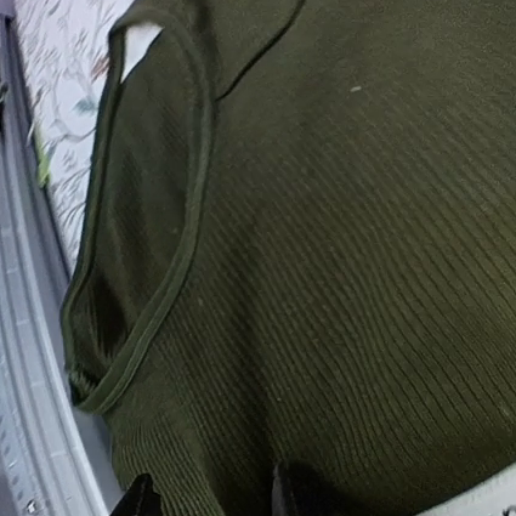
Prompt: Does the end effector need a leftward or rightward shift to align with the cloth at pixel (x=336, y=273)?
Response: Right

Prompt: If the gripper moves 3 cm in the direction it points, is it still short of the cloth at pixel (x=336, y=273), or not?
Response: No

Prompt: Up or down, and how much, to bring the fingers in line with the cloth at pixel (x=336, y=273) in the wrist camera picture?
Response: Up: 5 cm

